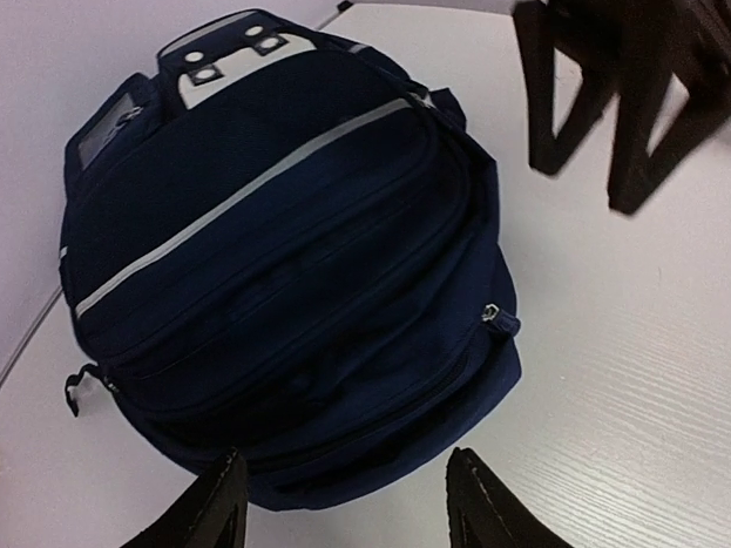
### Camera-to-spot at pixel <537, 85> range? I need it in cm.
15.0 cm

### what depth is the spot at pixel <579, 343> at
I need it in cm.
25.0 cm

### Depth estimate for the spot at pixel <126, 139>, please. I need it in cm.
25.9 cm

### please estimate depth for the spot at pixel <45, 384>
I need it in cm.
33.9 cm

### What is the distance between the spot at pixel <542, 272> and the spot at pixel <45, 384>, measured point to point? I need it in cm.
51.5 cm

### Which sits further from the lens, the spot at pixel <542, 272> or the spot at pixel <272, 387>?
The spot at pixel <542, 272>

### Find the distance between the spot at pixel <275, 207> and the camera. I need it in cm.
19.1 cm

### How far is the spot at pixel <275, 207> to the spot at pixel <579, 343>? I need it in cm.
21.8 cm

